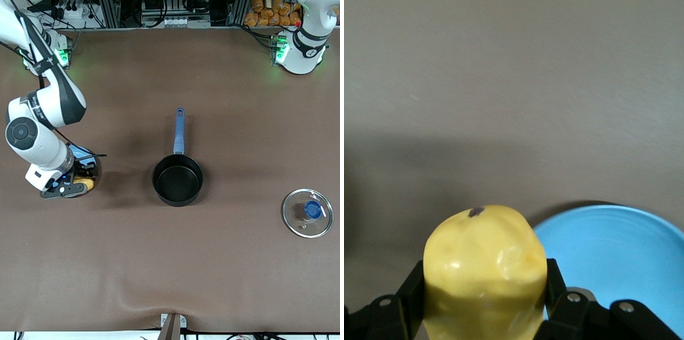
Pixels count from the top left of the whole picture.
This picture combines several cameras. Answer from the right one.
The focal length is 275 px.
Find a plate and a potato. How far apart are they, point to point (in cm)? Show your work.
Plate: at (638, 269), depth ≈ 26.2 cm
Potato: at (484, 273), depth ≈ 12.1 cm
Offset in the image plane ≈ 14.6 cm
Depth offset = 26.2 - 12.1 = 14.1 cm
Total distance = √(offset in the image plane² + depth offset²) = √(14.6² + 14.1²) = 20.3 cm
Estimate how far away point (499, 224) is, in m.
0.129
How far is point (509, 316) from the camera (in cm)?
12.2
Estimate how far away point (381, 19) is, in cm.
26.7
